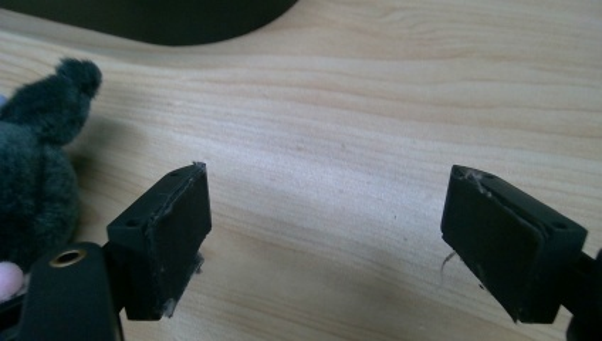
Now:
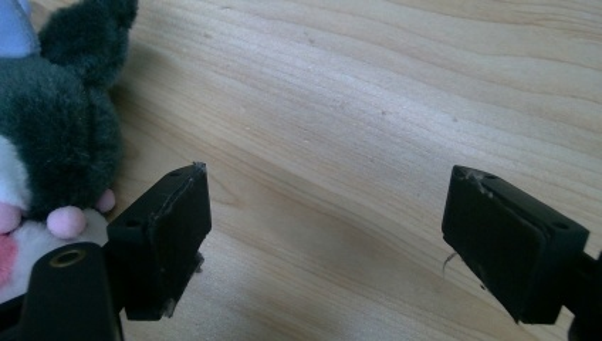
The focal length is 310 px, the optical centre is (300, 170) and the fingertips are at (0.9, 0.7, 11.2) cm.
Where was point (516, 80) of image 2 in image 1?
[458, 100]
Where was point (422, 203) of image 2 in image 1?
[402, 225]
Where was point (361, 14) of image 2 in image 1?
[306, 69]
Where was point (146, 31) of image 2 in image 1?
[113, 108]
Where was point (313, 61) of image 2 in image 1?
[269, 111]
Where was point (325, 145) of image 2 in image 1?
[291, 182]
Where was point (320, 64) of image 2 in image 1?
[275, 112]
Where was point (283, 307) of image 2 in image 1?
out of view
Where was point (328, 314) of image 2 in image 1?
out of view
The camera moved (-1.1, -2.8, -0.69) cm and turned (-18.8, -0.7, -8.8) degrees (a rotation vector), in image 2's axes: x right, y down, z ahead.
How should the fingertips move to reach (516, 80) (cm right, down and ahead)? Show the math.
In image 1: (458, 100)
Lens distortion: small
With the camera's turn undone = (458, 100) rotated by (18.8, 0.7, 8.8) degrees = (502, 10)
Shift in y = 10 - 80 = -70 px
Pixels from centre = 10 - 170 = -160 px
Depth = (focal length * move down - pixels from centre * move ahead) / shift = (310 * (-2.8) - (-160) * (-0.69)) / (-70) = (-868 - 110.4) / (-70) = -978.4 / (-70) = 14.0 cm
Right of the camera = (x - centre x) * depth / focal length = (516 - 300) * 14.0 / 310 = 9.8 cm
Down from the camera = (y - centre y) * depth / focal length = (80 - 170) * 14.0 / 310 = -4.1 cm
Offset = (right, down, depth) - fingertips = (9.8, -4.1, 14.0) - (0.9, 0.7, 11.2) = (8.9, -4.8, 2.8) cm
Would closing now pinch that exact spot? no
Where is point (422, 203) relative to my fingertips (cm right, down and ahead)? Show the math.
In image 1: (402, 225)
Lens distortion: small
With the camera's turn undone = (402, 225) rotated by (18.8, 0.7, 8.8) degrees = (403, 138)
Shift in y = 138 - 203 = -65 px
Pixels from centre = 138 - 170 = -32 px
Depth = (focal length * move down - pixels from centre * move ahead) / shift = (310 * (-2.8) - (-32) * (-0.69)) / (-65) = (-868 - 22.08) / (-65) = -890.08 / (-65) = 13.7 cm
Right of the camera = (x - centre x) * depth / focal length = (422 - 300) * 13.7 / 310 = 5.4 cm
Down from the camera = (y - centre y) * depth / focal length = (203 - 170) * 13.7 / 310 = 1.5 cm
Offset = (right, down, depth) - fingertips = (5.4, 1.5, 13.7) - (0.9, 0.7, 11.2) = (4.5, 0.8, 2.5) cm
Would closing now pinch that exact spot? no
